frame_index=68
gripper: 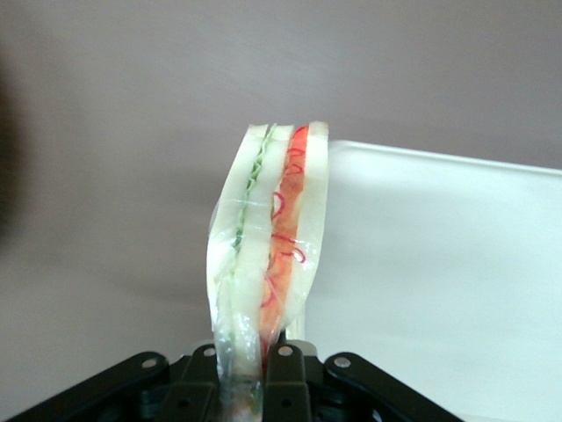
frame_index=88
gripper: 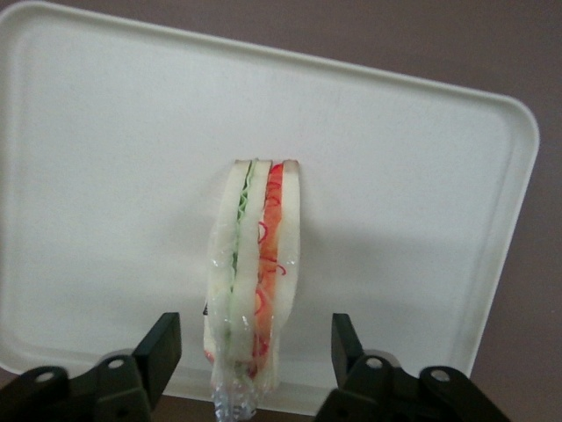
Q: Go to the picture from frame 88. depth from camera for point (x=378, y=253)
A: 259 millimeters
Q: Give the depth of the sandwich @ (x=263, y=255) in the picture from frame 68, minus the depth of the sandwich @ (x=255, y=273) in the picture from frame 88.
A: -51 millimeters
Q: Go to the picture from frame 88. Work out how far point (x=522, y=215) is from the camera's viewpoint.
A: 258 millimeters
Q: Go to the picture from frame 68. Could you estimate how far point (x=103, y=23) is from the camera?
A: 258 millimeters
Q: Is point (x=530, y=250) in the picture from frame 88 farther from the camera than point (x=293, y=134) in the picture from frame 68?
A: yes
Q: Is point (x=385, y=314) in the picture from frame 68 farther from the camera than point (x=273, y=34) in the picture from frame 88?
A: yes
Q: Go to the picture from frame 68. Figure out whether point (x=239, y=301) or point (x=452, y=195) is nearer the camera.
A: point (x=239, y=301)
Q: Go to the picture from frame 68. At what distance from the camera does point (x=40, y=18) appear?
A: 259 millimeters
